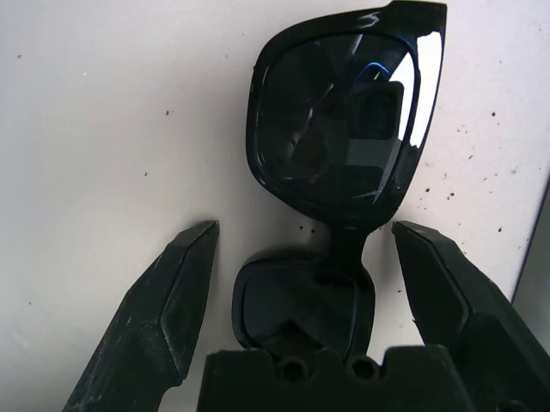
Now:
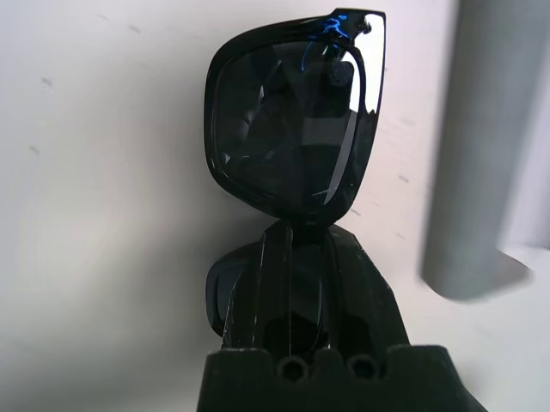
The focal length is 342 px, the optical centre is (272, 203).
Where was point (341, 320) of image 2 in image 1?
on the gripper
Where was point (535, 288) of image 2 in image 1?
out of view
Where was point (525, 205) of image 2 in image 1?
out of view
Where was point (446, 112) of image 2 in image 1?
out of view
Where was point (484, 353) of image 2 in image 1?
out of view
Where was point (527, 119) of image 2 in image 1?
out of view
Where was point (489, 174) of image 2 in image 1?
out of view
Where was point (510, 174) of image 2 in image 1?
out of view
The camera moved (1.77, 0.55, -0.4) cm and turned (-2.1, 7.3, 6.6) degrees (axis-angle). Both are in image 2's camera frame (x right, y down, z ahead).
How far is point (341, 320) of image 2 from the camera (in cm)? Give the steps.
Same point in image 1: it moves with the camera, so can't triangulate
Depth by eye ≈ 8.1 cm
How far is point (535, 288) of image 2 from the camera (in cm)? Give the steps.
Same point in image 1: out of view, so can't triangulate
Depth by eye ≈ 21.7 cm
